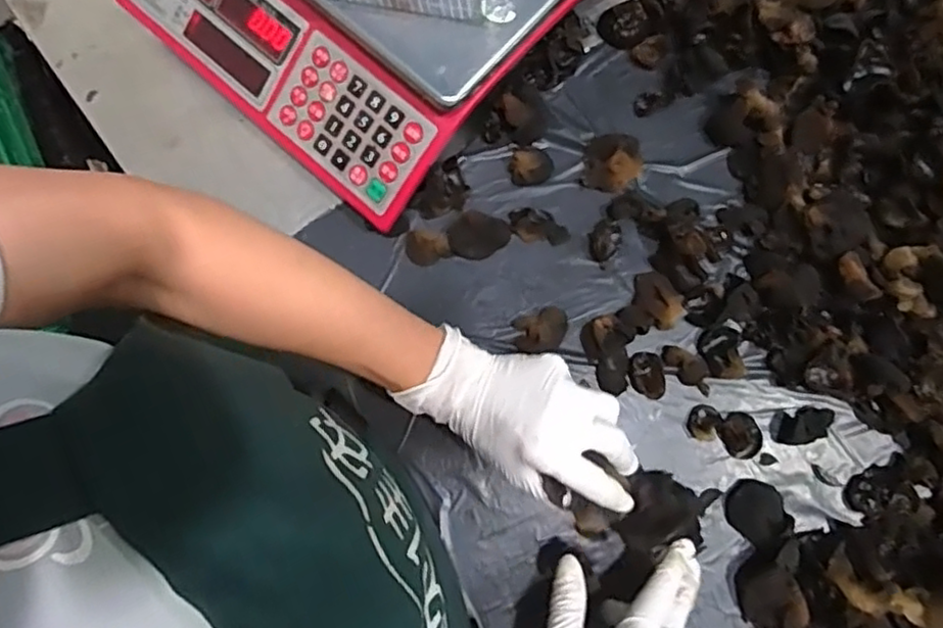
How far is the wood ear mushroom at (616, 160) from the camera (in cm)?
51.6
